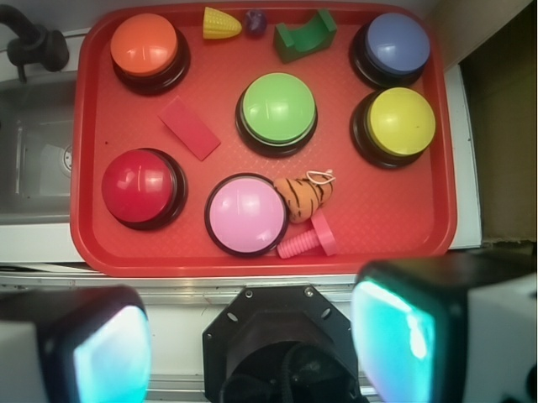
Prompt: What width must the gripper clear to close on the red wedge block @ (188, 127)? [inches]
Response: 1.2 inches wide.

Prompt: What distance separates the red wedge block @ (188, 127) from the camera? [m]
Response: Its depth is about 0.285 metres.

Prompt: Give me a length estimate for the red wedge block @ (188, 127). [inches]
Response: Around 2.5 inches long.

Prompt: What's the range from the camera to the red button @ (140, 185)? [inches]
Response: 10.3 inches from the camera.

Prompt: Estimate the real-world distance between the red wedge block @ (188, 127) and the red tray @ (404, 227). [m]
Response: It's about 0.251 metres.

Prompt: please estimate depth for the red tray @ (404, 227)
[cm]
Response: I'd estimate 29.1 centimetres.

